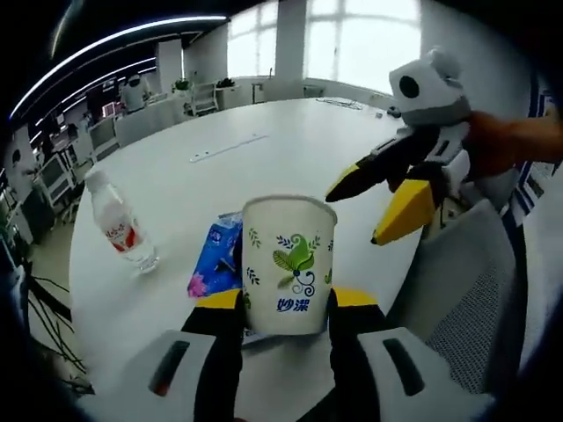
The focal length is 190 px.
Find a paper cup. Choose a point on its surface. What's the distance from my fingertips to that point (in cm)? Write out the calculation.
Where the fingertips would meet: pixel (283, 281), depth ≈ 12.4 cm
Paper cup: pixel (288, 229), depth ≈ 10.2 cm
Ahead = object depth - fingertip depth = 10.2 - 12.4 = -2.2 cm
Right of the fingertips ≈ 0.3 cm
Down from the fingertips ≈ -4.0 cm
Total distance = √(ahead² + right² + down²) = √((-2.2)² + 0.3² + (-4.0)²) = 4.6 cm
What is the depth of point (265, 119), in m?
0.83
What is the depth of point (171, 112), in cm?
88.7
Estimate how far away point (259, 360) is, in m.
0.15
